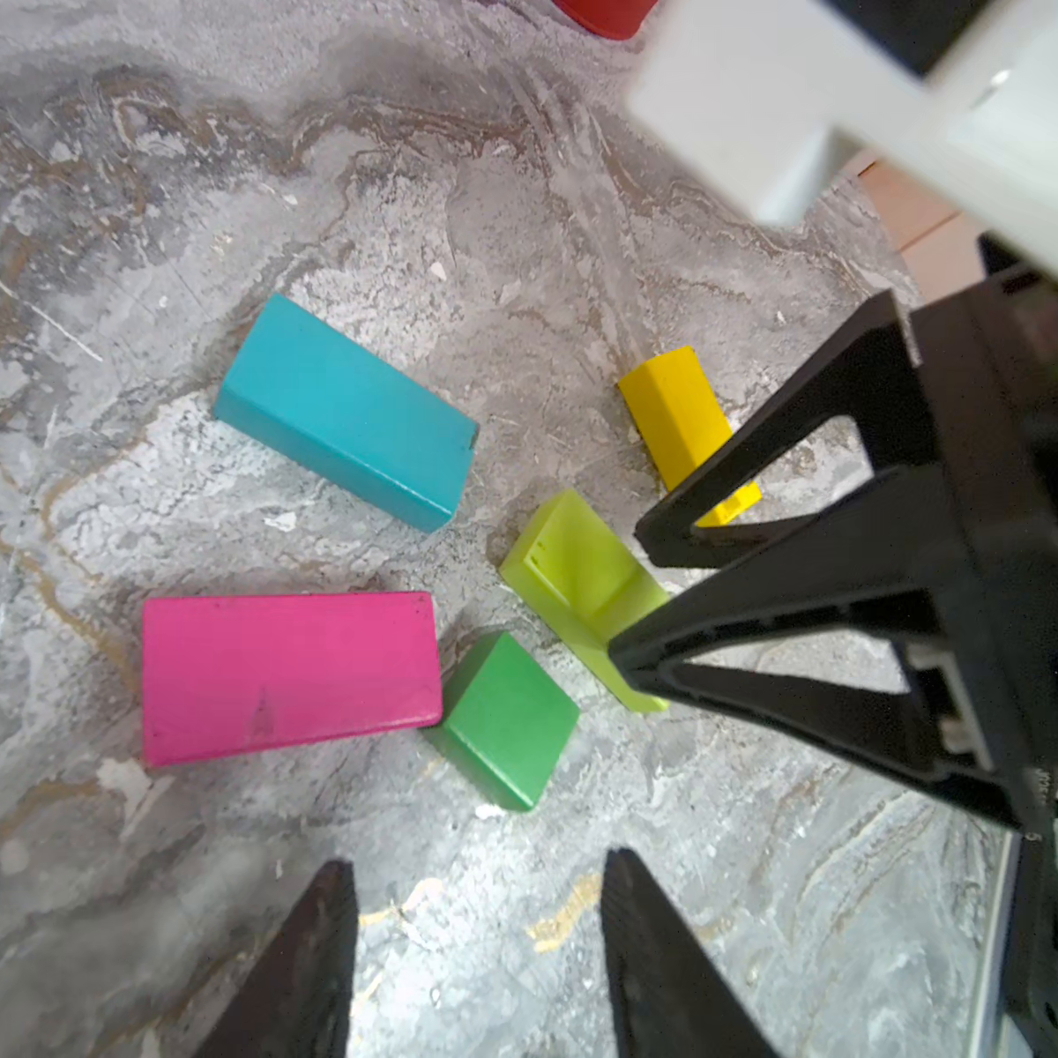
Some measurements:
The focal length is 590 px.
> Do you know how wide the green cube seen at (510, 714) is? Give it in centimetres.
Approximately 3.3 cm
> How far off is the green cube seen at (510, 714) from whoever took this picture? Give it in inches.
Approximately 5.6 in
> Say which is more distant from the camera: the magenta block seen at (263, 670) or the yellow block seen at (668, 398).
The yellow block
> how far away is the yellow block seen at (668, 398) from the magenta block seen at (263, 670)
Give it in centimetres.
Approximately 15.5 cm
